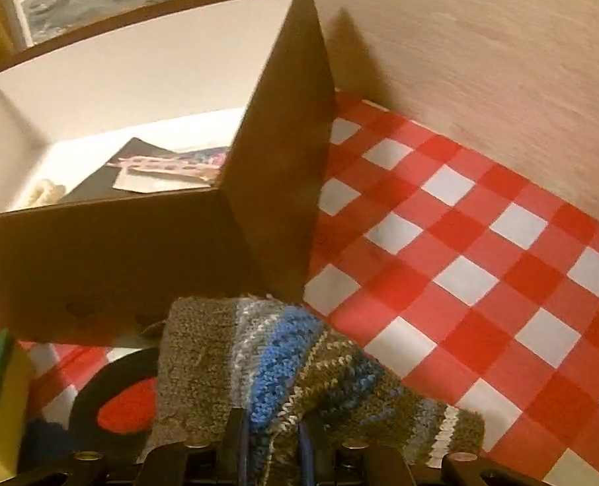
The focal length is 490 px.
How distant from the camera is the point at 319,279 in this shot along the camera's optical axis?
28.2 centimetres

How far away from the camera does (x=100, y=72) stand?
1.337 feet

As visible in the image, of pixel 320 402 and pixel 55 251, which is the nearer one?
pixel 320 402

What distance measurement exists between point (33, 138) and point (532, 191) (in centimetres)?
47.7

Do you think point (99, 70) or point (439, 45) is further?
point (99, 70)

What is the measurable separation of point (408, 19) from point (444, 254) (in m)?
0.17

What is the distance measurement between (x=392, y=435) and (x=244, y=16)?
328 millimetres

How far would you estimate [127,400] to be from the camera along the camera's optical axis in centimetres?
24.4

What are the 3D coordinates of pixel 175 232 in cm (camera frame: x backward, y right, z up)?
(-18.8, -4.8, 0.4)

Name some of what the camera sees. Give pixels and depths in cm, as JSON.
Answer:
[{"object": "knit sock", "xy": [275, 376], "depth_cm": 12.9}]

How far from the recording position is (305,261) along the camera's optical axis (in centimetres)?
28.0

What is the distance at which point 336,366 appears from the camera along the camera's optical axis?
133 millimetres

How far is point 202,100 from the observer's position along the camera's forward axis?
42.4 cm

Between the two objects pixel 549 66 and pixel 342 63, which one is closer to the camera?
pixel 549 66

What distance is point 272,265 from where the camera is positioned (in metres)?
0.22

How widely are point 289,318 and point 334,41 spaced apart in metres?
0.32

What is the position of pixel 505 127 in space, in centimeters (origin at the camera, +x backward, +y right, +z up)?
(-30.0, 13.4, 7.8)

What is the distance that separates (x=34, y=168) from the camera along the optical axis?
18.22 inches
